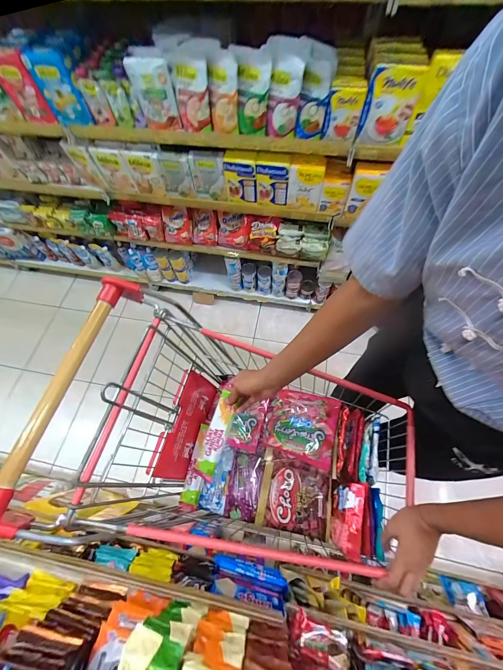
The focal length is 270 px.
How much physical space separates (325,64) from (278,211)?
418 millimetres

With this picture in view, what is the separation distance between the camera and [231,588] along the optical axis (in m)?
0.631

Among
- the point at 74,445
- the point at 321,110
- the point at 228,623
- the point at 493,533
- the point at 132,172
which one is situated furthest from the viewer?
the point at 74,445

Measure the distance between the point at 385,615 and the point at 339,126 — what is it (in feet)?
4.243

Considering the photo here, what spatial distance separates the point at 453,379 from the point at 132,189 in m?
1.248

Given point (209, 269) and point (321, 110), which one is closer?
point (321, 110)

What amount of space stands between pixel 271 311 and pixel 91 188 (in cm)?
103.6

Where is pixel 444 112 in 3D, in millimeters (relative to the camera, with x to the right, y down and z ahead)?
(130, -150, 184)

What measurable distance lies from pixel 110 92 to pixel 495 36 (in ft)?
3.456

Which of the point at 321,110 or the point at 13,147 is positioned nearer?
the point at 321,110

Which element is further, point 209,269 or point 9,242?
point 9,242

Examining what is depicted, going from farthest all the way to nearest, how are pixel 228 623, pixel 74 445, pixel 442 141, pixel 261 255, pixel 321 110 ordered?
1. pixel 74 445
2. pixel 261 255
3. pixel 321 110
4. pixel 228 623
5. pixel 442 141

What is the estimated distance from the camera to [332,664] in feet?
1.601

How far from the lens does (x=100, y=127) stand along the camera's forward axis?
0.905 meters

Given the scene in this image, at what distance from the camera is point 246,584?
64.1 centimetres

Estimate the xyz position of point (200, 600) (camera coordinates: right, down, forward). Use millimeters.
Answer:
(-94, 488, 504)

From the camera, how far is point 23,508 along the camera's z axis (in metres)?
0.849

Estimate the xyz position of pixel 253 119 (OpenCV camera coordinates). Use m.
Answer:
(0.006, -0.616, 0.783)

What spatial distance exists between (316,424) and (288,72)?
897 millimetres

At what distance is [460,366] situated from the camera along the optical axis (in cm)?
38.9

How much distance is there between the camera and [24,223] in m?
1.492

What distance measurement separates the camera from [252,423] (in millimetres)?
731

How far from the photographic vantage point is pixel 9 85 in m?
0.884
